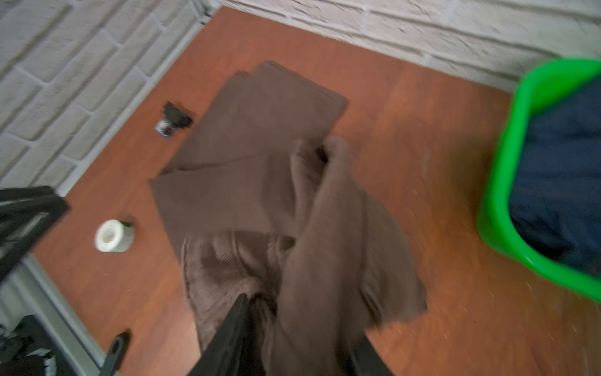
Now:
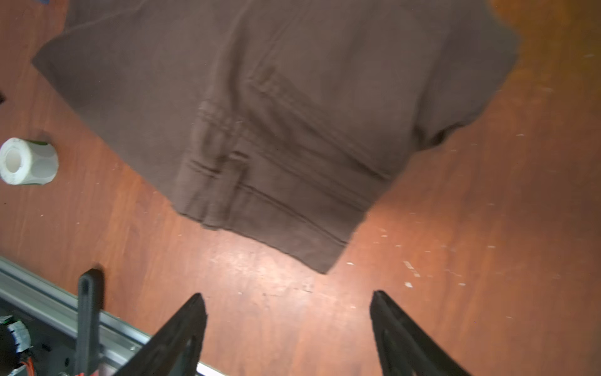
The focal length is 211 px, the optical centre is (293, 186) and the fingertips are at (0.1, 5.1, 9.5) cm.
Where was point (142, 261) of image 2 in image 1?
[162, 338]
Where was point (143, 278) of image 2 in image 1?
[157, 354]
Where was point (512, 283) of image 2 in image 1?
out of view
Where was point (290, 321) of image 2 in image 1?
out of view
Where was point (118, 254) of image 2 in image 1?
[147, 326]
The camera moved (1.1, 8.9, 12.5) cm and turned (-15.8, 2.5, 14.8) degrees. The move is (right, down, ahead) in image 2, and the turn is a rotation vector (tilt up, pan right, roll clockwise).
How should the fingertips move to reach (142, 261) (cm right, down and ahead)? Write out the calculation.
Same point in image 1: (162, 338)
Lens distortion: small, but non-square pixels can throw off triangulation
Depth: about 25.0 cm
Right of the camera: about -17.9 cm
Down from the camera: about 8.3 cm
From the fingertips = (right, down, depth) - fingertips = (-17.9, 8.3, 25.0) - (0.1, 5.1, 9.5) = (-18.0, 3.2, 15.5) cm
Between the fingers? no
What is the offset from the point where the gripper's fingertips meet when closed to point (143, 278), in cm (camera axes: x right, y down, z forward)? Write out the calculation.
Same point in image 1: (157, 354)
Lens distortion: small, but non-square pixels can throw off triangulation
Depth: about 24.9 cm
Right of the camera: about -17.7 cm
Down from the camera: about 10.2 cm
From the fingertips = (right, down, depth) - fingertips = (-17.7, 10.2, 24.9) - (0.1, 5.1, 9.5) = (-17.8, 5.1, 15.4) cm
Between the fingers? no
